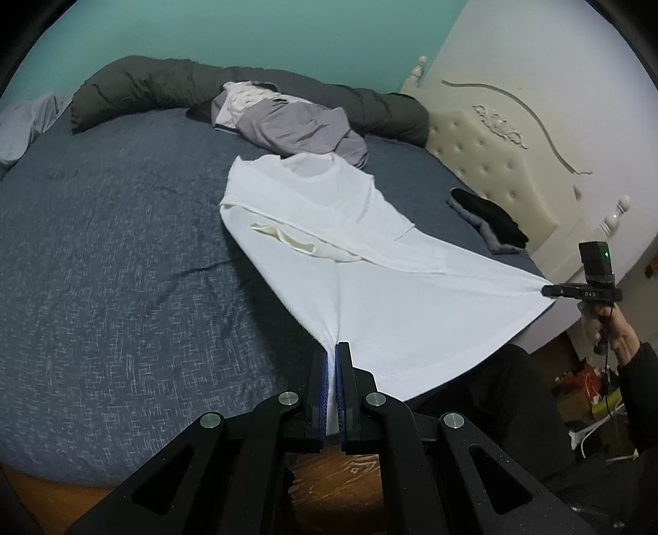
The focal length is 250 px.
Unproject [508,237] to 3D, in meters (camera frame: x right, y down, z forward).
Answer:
(0.616, -0.140, 0.702)

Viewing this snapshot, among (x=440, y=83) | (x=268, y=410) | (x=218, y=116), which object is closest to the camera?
(x=268, y=410)

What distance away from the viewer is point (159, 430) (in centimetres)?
18.8

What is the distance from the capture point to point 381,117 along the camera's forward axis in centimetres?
102.4

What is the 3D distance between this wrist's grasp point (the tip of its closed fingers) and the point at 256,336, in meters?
0.21

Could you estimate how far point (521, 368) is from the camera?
1.122 feet

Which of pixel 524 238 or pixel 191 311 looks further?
pixel 524 238

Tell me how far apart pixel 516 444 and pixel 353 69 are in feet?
5.40

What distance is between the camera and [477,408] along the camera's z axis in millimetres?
354

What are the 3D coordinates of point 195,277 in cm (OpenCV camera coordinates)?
(-19.4, -0.2, 32.9)

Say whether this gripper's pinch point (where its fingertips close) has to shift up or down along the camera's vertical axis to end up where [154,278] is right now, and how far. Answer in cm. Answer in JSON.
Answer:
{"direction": "up", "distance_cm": 3.5}

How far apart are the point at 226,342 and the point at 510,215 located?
1168mm

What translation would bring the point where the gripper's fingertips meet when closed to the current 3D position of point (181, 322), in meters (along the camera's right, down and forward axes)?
(-0.189, 0.021, 0.151)

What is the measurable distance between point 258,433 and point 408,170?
1067 millimetres

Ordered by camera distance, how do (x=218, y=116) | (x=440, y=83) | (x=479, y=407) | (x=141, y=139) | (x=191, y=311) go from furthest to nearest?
(x=440, y=83) → (x=218, y=116) → (x=141, y=139) → (x=479, y=407) → (x=191, y=311)

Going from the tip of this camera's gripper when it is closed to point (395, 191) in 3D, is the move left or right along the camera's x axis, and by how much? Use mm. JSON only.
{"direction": "right", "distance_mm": 208}

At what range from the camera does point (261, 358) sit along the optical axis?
0.29 meters

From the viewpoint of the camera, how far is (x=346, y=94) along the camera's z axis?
983 millimetres

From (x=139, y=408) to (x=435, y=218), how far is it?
83.4 cm

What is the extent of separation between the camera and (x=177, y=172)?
0.46 meters

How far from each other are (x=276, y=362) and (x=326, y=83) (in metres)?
1.41

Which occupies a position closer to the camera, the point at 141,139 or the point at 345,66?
the point at 141,139

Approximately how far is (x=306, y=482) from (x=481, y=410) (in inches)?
19.33

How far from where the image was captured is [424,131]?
1.11 metres

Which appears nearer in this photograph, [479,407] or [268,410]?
[268,410]

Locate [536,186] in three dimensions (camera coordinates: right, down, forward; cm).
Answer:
(87.9, -39.1, 74.9)

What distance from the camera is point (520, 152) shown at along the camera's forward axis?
2.514ft
